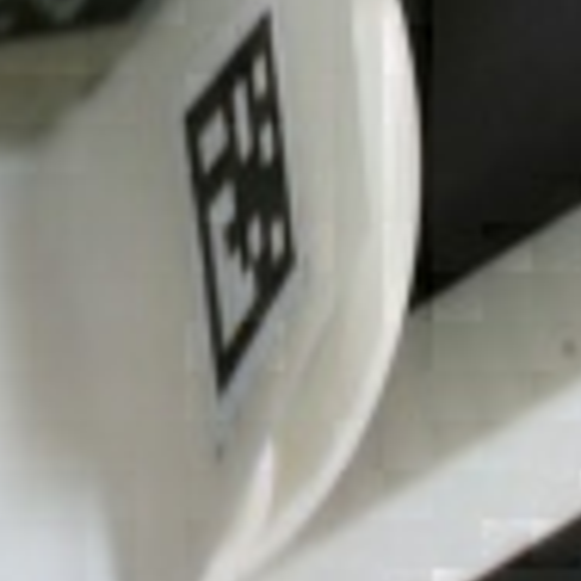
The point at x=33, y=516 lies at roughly 0.094 metres from the camera.
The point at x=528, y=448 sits 0.197 metres from the camera.
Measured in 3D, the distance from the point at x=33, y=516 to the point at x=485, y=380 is 0.126 metres.
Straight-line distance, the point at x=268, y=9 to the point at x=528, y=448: 0.102 metres.
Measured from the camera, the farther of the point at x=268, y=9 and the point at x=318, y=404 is the point at x=318, y=404.
